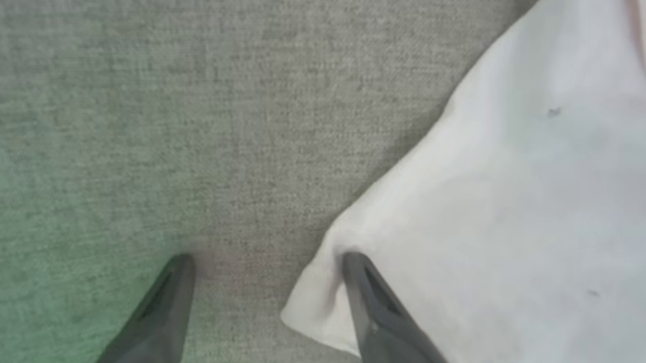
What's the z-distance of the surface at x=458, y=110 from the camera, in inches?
4.2in

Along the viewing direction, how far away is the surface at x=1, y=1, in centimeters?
6.8cm

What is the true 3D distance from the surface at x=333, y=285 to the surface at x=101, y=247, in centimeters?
6.0cm

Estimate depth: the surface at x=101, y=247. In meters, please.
0.082m

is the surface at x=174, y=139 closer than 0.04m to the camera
No

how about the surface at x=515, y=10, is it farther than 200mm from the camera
No

